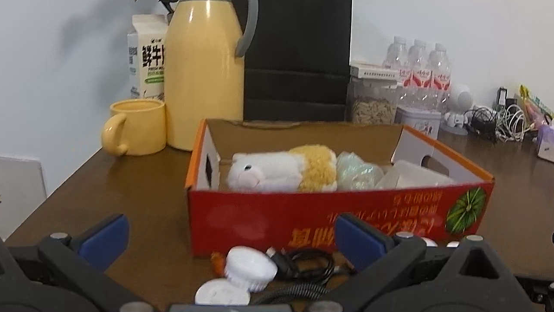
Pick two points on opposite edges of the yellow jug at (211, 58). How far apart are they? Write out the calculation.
Physical span ≈ 13.1 cm
Endpoints: (164, 51), (243, 63)
Span in pixels = √((243 − 164)² + (63 − 51)²) = 80 px
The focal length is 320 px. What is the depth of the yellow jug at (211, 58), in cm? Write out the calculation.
Depth = focal length × physical span ÷ span in pixels = 320 × 13.1 ÷ 80 = 52.4 cm
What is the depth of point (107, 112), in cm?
79.6
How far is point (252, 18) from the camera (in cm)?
47.5
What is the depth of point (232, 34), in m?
0.500
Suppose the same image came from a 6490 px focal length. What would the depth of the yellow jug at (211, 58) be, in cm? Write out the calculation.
Depth = focal length × physical span ÷ span in pixels = 6490 × 13.1 ÷ 80 = 1062.7 cm
